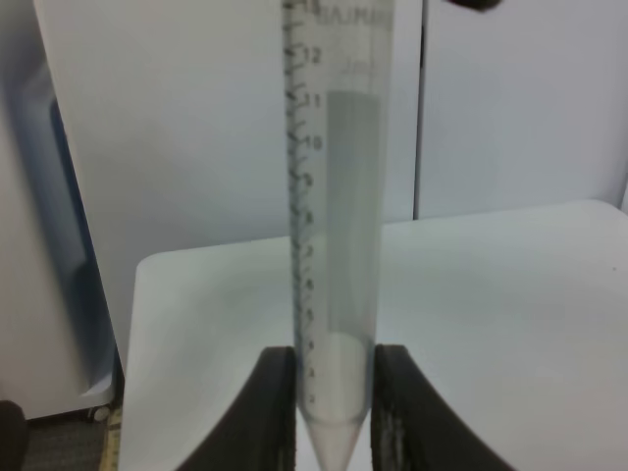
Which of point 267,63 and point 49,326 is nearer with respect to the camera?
point 267,63

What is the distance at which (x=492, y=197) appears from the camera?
0.720m

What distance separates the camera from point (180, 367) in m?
0.492

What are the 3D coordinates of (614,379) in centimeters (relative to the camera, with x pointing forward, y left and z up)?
(47.1, -23.3, -11.2)

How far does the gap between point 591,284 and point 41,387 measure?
93.2 cm

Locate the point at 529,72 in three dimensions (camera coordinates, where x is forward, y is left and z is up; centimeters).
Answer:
(64.3, -22.7, 17.5)

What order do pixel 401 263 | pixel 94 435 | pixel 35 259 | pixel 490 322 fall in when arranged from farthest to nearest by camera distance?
pixel 94 435, pixel 35 259, pixel 401 263, pixel 490 322

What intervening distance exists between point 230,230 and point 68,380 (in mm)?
595

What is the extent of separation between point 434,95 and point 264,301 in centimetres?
28.1

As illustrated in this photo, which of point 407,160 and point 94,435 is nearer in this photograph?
point 407,160

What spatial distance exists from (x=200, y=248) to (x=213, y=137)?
0.124 meters

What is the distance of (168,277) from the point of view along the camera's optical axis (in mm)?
611

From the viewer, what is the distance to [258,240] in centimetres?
67.5

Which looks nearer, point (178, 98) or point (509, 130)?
point (178, 98)

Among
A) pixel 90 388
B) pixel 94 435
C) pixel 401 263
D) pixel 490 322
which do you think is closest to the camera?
pixel 490 322

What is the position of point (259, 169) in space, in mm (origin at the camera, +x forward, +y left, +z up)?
(647, 61, 73)

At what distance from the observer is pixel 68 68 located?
55.5 cm

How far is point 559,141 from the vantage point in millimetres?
698

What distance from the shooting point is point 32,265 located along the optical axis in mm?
941

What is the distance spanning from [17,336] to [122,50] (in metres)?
0.649

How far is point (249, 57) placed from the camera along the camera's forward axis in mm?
583

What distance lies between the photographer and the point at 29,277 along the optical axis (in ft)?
3.120

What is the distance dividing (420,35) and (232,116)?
8.07 inches
